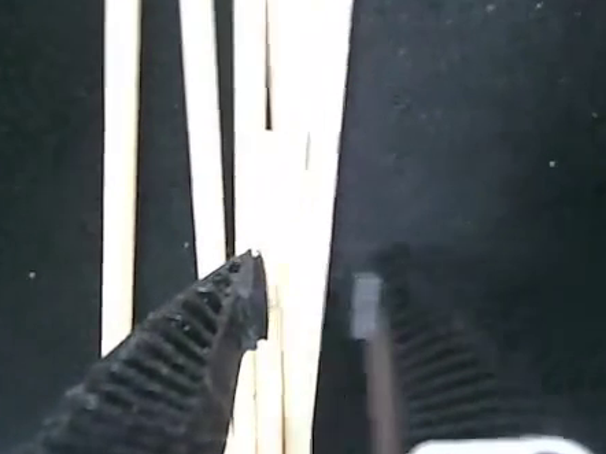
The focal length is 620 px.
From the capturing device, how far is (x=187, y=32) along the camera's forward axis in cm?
11.7

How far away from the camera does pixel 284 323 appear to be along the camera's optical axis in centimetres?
13.3

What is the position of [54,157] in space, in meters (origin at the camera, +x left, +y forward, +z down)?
(0.049, 0.123, -0.014)

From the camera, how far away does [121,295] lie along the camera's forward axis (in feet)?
0.43

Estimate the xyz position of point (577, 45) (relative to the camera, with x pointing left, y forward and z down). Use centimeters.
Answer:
(-5.5, 12.3, -3.6)

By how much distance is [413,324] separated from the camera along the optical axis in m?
0.11

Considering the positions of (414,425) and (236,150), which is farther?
(236,150)

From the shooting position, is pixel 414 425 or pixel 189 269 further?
pixel 189 269

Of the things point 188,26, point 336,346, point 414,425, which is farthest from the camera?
point 336,346

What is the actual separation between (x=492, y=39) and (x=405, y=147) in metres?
0.03

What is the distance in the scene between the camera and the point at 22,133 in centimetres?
12.2

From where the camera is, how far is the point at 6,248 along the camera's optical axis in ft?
0.42

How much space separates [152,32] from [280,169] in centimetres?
3.6

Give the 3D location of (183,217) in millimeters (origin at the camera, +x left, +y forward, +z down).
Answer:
(25, 129, -2)

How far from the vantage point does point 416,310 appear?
11.0cm

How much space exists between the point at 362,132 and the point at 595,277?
0.205 feet

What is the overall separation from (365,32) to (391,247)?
4.5cm

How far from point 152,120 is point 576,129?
0.09 meters

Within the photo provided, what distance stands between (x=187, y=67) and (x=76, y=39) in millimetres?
21

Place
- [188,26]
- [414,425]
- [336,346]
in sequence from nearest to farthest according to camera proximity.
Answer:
1. [414,425]
2. [188,26]
3. [336,346]

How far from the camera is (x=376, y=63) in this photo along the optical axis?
12.2cm

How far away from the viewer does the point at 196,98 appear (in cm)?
12.1
